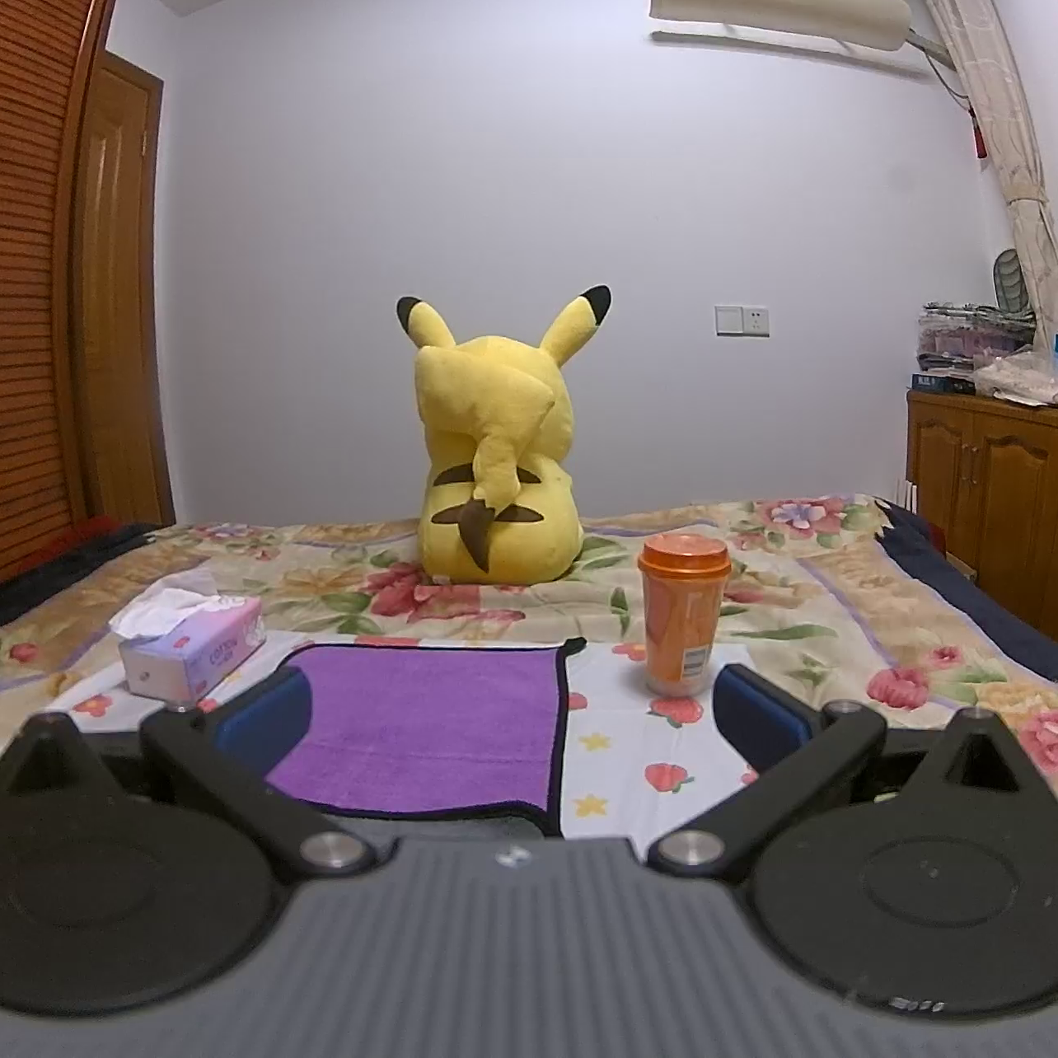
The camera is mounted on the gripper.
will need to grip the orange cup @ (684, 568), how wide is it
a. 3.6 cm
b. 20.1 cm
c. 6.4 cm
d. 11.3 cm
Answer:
c. 6.4 cm
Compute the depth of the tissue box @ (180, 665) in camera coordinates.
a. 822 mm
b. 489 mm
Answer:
b. 489 mm
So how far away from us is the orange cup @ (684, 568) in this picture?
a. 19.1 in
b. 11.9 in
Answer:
a. 19.1 in
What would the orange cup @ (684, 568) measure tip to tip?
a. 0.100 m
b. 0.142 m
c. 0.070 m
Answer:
b. 0.142 m
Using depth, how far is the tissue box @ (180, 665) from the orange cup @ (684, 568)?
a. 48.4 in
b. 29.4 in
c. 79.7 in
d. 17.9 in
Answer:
d. 17.9 in
